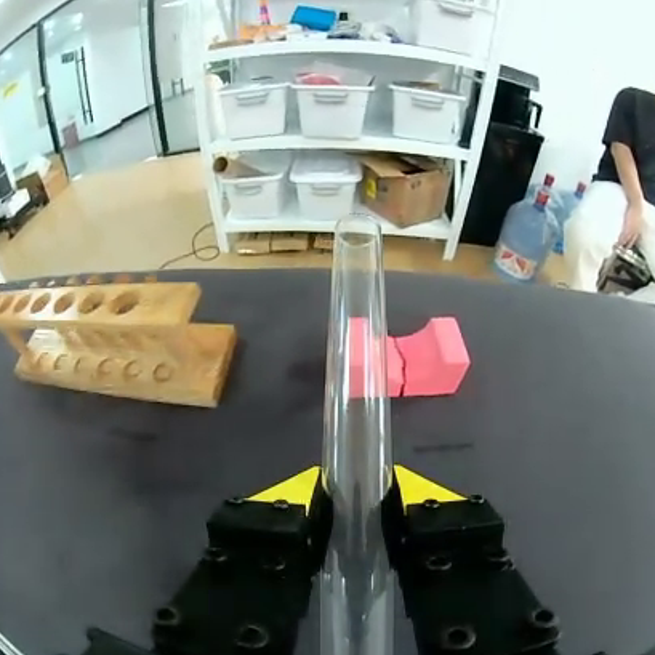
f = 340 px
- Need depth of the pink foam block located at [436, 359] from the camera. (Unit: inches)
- About 8.6 in.
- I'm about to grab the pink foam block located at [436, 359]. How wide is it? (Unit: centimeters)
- Something like 4.5 cm.
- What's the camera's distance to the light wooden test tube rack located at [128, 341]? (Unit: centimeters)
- It's 19.6 cm away.
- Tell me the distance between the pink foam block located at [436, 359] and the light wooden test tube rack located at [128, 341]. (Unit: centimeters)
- About 21.4 cm apart.
